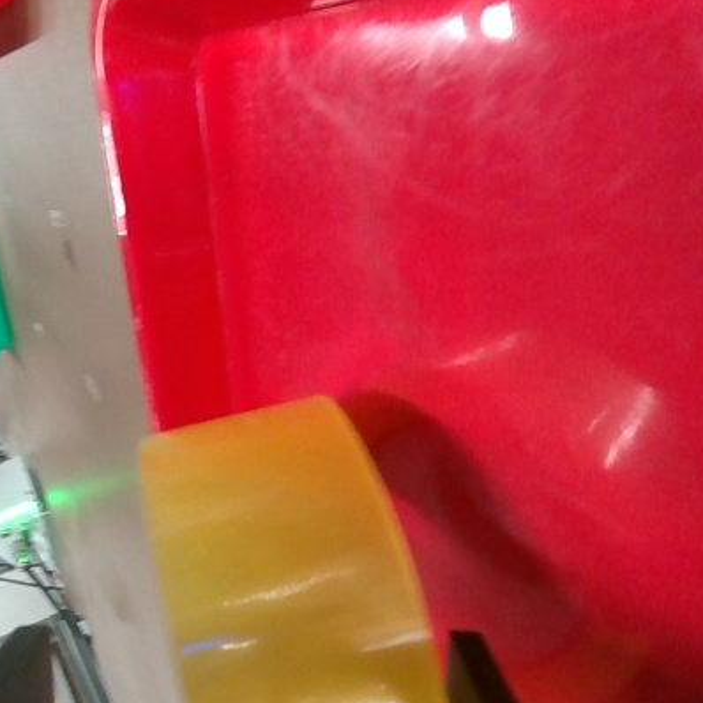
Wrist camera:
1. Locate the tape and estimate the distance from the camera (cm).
(288, 627), 12.7 centimeters
